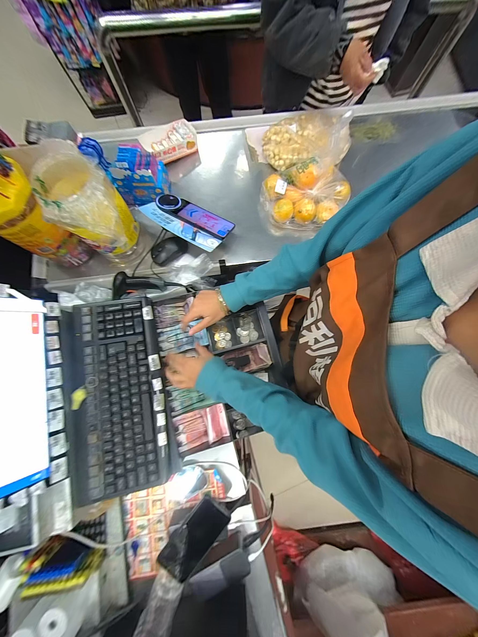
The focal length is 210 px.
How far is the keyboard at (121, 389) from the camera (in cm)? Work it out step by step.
Endpoints: (108, 301), (128, 494)
Actual span ≈ 40.3 cm
Span in the image = √((128 - 108)² + (494 - 301)²) = 194 px
Distance = focal length × actual span / span in the image = 210 × 40.3 / 194 = 43.6 cm
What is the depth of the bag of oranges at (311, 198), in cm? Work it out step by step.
Endpoints: (259, 196), (350, 196)
Actual span ≈ 26.9 cm
Span in the image = 350 - 259 = 91 px
Distance = focal length × actual span / span in the image = 210 × 26.9 / 91 = 62.1 cm
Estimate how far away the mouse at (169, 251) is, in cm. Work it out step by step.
Endpoints: (153, 262), (185, 240)
Actual span ≈ 11.4 cm
Span in the image = √((185 - 153)² + (262 - 240)²) = 39 px
Distance = focal length × actual span / span in the image = 210 × 11.4 / 39 = 61.4 cm
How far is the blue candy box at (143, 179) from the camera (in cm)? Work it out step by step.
Endpoints: (137, 143), (137, 207)
Actual span ≈ 18.8 cm
Span in the image = 207 - 143 = 64 px
Distance = focal length × actual span / span in the image = 210 × 18.8 / 64 = 61.7 cm
